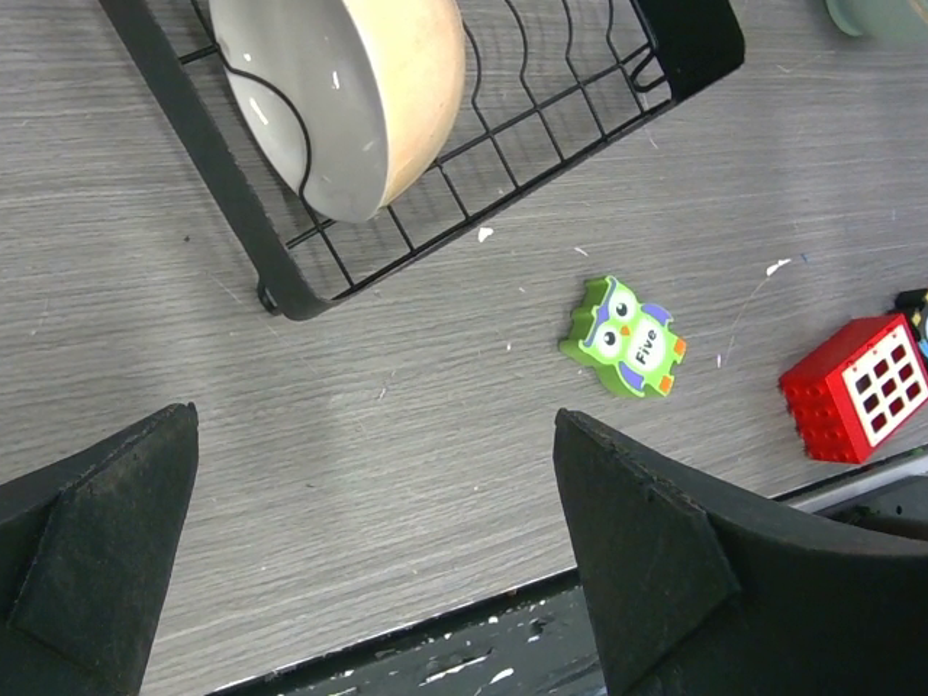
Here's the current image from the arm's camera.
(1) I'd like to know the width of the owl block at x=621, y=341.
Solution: 6.8 centimetres, roughly.
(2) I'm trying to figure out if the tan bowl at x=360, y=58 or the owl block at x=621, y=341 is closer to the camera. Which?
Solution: The nearer one is the tan bowl.
